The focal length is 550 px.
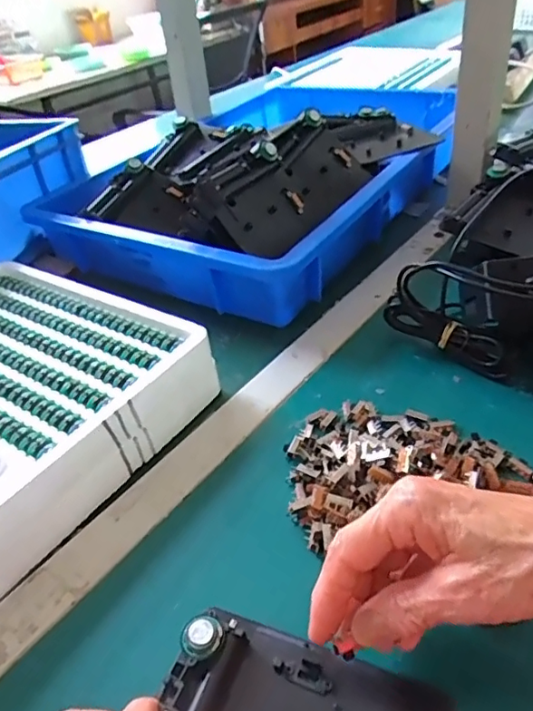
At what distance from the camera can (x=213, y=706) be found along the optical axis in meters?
0.258

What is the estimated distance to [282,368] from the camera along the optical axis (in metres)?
0.470

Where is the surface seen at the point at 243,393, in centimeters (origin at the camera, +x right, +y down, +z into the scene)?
(-1.9, 3.0, 44.7)

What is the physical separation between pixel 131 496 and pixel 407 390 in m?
0.220

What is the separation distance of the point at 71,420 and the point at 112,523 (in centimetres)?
7.5

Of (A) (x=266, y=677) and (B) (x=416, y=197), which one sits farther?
(B) (x=416, y=197)

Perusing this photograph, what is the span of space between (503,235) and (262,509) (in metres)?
0.329

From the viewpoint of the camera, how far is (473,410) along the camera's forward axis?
1.336ft

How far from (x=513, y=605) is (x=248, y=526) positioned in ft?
0.559

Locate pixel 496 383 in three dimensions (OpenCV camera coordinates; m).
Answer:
(0.176, 0.021, 0.423)

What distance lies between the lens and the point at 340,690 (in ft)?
0.882

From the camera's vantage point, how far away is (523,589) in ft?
0.696

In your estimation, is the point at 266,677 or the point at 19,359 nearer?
the point at 266,677

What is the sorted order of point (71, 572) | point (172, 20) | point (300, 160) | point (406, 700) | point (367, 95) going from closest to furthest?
point (406, 700) < point (71, 572) < point (300, 160) < point (172, 20) < point (367, 95)

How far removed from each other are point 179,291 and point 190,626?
37.0cm

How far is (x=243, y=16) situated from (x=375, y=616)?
9.297 ft

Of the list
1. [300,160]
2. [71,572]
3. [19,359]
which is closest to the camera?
[71,572]

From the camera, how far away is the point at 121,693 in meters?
0.295

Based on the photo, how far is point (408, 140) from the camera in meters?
0.696

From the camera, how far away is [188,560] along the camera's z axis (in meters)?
0.341

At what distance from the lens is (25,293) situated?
1.745 ft

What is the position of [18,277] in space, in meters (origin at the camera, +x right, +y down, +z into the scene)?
(-0.249, -0.079, 0.554)

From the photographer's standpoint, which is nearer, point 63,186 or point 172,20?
point 63,186
